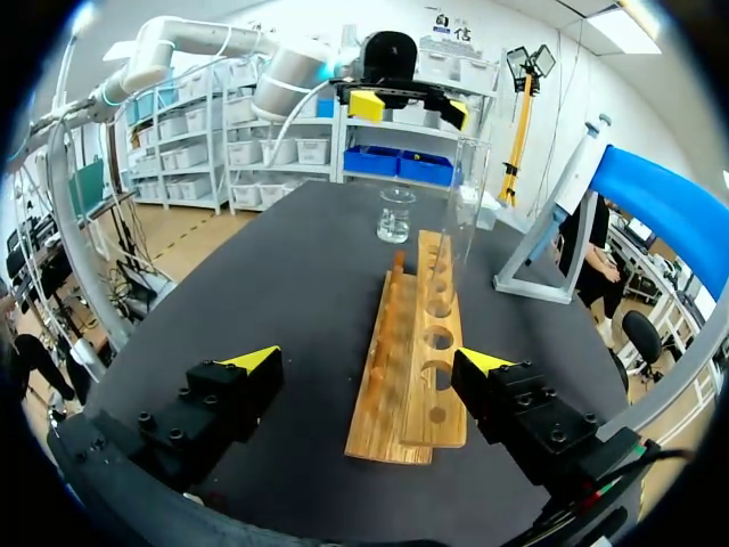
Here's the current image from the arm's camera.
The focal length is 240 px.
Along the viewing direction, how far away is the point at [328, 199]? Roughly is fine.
0.6 metres from the camera.
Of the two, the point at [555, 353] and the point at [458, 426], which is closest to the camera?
the point at [458, 426]
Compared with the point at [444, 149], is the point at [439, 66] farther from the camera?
No.
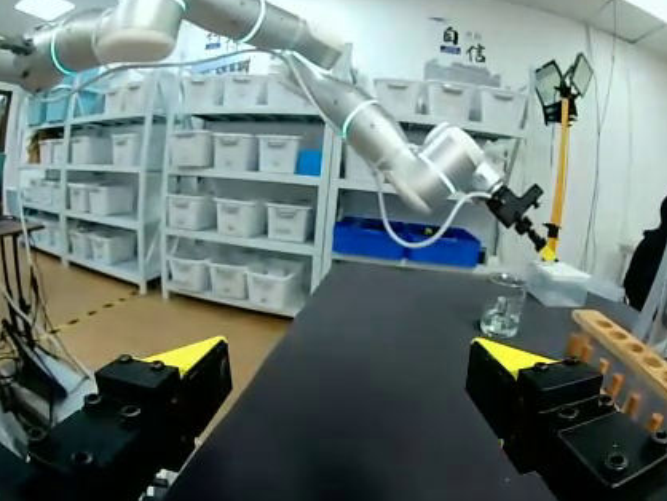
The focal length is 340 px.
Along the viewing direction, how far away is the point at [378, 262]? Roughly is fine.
1.9 metres from the camera.
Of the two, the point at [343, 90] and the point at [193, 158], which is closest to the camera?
the point at [343, 90]
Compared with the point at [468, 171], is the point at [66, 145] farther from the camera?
Yes.
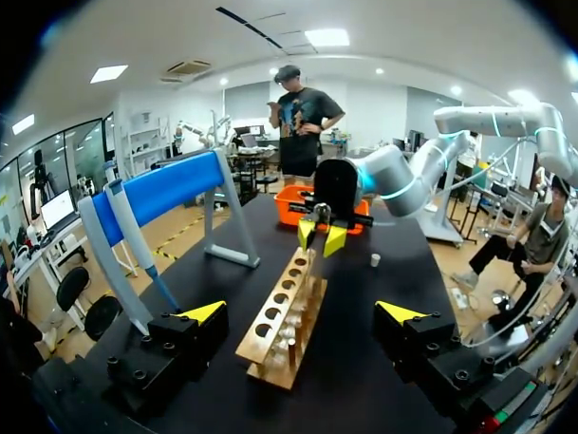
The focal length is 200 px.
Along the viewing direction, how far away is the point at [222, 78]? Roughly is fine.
3.9 metres from the camera.
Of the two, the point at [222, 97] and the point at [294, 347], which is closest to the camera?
the point at [294, 347]
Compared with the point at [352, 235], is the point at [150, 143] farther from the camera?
Yes.
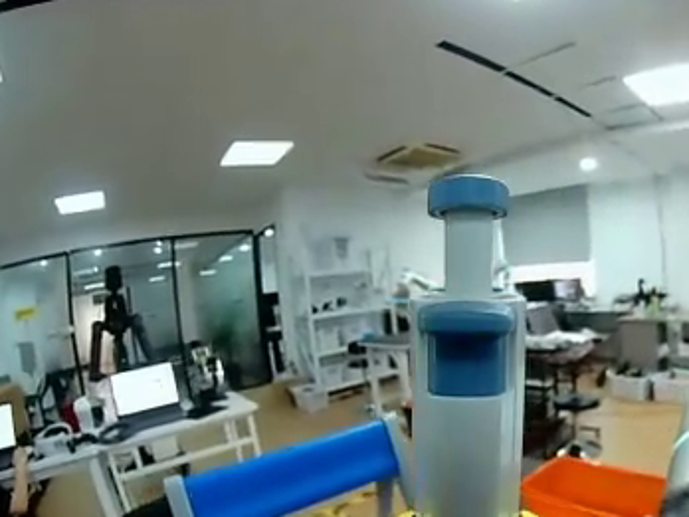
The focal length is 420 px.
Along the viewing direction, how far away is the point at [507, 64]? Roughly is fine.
2.4 metres from the camera.
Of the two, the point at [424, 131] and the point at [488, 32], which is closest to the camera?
the point at [488, 32]
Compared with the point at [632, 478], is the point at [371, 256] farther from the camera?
Yes.
